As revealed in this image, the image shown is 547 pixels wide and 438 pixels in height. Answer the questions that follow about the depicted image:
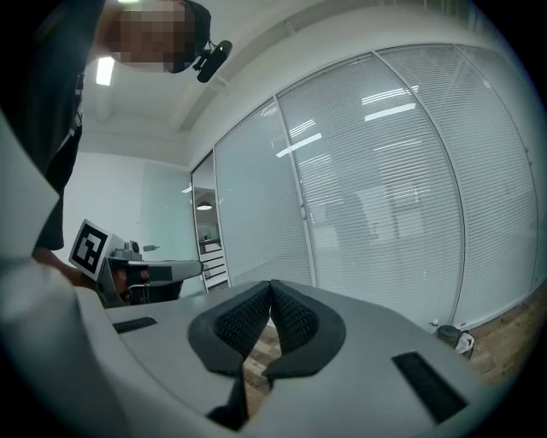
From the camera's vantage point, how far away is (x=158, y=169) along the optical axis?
1.820 m

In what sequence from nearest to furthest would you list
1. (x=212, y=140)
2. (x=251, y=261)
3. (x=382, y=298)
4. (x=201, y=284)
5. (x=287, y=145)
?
1. (x=382, y=298)
2. (x=287, y=145)
3. (x=251, y=261)
4. (x=212, y=140)
5. (x=201, y=284)

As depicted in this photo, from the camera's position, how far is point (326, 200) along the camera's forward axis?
2.875 ft

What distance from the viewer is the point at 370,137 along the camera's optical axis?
0.670 m

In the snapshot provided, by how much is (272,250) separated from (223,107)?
225.5 cm

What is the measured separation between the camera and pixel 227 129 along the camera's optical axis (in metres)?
1.498

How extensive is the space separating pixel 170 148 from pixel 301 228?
290.0 centimetres

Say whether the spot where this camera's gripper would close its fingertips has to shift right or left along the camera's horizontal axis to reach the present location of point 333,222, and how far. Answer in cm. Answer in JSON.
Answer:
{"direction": "right", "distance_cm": 43.2}

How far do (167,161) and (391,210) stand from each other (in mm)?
3232

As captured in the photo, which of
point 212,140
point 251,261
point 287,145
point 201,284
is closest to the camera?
point 287,145

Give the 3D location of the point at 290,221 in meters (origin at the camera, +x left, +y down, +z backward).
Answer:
(-0.140, 0.038, -1.042)

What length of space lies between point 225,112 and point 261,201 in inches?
63.91

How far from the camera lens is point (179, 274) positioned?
145 millimetres

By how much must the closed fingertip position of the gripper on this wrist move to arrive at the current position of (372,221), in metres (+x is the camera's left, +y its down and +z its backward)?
(-0.642, -0.029, -0.601)

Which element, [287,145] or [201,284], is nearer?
[287,145]

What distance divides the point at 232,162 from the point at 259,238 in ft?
3.183

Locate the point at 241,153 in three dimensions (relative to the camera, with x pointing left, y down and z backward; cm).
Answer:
(35.8, -72.6, -136.2)

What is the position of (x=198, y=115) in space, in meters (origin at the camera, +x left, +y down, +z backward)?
(1.567, -2.163, -2.082)

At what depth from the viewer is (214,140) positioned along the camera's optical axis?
1712 mm

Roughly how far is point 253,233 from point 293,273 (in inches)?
21.30

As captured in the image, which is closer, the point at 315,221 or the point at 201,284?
the point at 315,221

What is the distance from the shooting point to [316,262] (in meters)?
0.925

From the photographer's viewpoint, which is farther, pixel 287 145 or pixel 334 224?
pixel 287 145

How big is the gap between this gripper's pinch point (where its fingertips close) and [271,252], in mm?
1082

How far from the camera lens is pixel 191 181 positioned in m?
2.278

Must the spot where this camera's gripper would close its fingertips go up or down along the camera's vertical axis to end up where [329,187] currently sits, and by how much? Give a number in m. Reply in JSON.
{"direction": "up", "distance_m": 0.263}

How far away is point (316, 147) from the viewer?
35.37 inches
